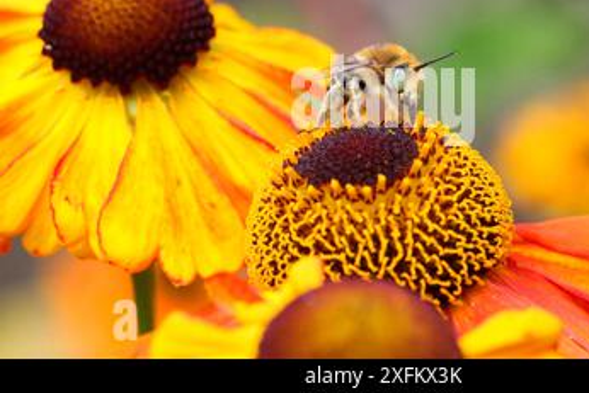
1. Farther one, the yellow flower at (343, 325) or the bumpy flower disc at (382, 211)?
bumpy flower disc
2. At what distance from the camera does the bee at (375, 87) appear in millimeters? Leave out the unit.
190
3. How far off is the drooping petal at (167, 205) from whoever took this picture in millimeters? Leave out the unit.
190
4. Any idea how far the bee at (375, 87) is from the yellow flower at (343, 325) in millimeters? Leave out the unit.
47
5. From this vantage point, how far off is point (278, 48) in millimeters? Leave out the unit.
223
